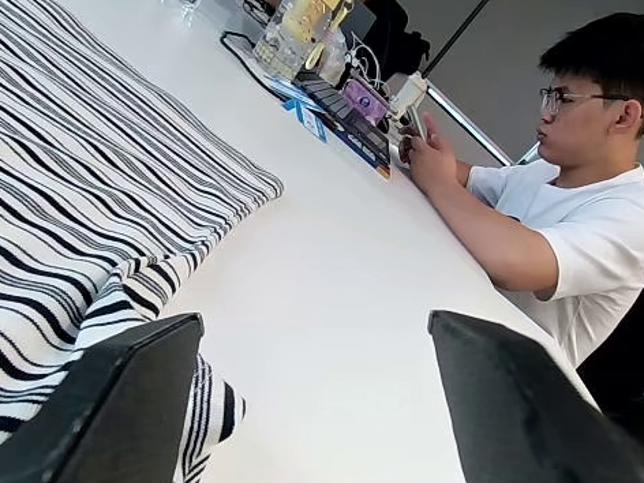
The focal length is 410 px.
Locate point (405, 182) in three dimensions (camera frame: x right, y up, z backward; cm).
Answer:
(14.5, 10.1, -73.8)

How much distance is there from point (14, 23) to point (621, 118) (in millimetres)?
859

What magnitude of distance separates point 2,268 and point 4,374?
4.2 cm

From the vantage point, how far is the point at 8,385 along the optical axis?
0.110 metres

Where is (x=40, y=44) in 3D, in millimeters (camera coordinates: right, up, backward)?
(-180, 125, -282)

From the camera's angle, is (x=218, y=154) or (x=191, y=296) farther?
(x=218, y=154)

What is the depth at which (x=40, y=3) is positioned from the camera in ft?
1.061

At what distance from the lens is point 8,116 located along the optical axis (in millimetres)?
207

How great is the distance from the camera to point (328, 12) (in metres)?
0.704

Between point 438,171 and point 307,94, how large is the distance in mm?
284

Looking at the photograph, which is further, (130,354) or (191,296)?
(191,296)

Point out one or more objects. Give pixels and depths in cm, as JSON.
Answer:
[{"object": "yellow bottle", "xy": [303, 7], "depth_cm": 69.2}]

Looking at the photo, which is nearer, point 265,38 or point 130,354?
point 130,354

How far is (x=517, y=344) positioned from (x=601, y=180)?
2.850 ft

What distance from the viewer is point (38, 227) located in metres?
0.162

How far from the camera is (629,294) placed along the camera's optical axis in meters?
0.725

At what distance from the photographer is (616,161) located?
774 millimetres

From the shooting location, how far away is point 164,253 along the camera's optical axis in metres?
0.199
